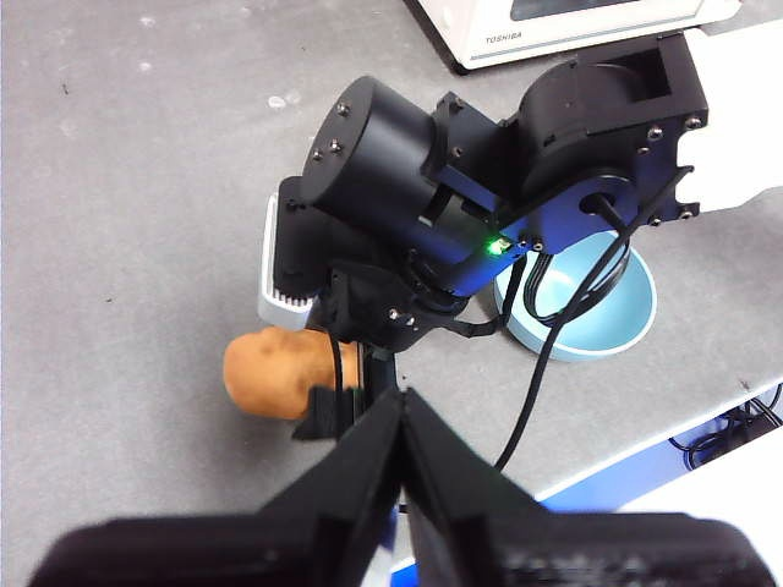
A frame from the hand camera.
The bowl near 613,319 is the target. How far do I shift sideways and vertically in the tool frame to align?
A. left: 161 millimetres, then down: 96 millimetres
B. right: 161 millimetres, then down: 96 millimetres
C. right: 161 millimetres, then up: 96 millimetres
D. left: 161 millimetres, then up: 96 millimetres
B
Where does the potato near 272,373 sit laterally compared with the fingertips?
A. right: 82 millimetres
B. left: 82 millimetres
B
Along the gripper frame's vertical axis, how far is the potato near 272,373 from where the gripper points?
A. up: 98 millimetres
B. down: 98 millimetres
B
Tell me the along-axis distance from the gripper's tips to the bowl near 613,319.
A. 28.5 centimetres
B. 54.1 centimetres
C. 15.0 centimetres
A
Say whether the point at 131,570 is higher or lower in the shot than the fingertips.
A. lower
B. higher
A
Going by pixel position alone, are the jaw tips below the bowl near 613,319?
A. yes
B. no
A
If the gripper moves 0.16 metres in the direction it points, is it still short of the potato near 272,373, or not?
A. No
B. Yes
B
